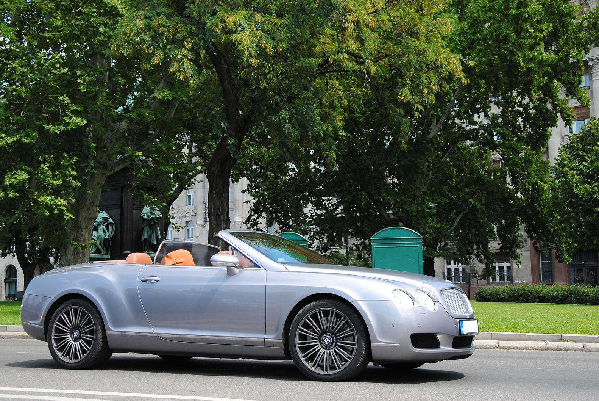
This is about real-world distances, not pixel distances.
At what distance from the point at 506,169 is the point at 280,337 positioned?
22973 millimetres

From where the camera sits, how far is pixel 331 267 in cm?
609

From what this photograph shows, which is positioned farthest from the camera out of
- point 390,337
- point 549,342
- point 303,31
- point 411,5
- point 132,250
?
point 132,250

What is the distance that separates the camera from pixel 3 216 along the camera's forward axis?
2248cm

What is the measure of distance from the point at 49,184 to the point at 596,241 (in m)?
24.6

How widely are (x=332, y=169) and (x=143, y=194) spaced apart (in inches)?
317

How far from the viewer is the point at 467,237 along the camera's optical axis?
27.4 metres

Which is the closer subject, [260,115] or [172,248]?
[172,248]

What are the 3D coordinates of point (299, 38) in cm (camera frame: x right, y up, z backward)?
(0, 407, -1501)

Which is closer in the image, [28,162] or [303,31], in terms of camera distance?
[303,31]

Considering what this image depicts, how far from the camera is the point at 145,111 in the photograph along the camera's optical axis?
21689 millimetres

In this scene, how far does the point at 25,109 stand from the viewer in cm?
2002

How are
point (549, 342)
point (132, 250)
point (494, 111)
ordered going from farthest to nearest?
point (494, 111), point (132, 250), point (549, 342)

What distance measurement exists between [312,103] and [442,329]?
10438 millimetres

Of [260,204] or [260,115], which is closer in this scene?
[260,115]

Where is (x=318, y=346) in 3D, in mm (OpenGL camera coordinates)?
(179, -1360, -5595)

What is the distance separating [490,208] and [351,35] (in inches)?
563

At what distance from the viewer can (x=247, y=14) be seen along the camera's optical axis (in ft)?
46.0

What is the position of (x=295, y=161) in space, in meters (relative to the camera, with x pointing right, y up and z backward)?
(-0.14, 1.39, -21.31)

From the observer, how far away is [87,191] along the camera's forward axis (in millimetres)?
20880

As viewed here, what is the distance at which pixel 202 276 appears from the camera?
621 cm

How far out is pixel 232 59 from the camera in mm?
15179

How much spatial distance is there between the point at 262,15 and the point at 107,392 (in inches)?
453
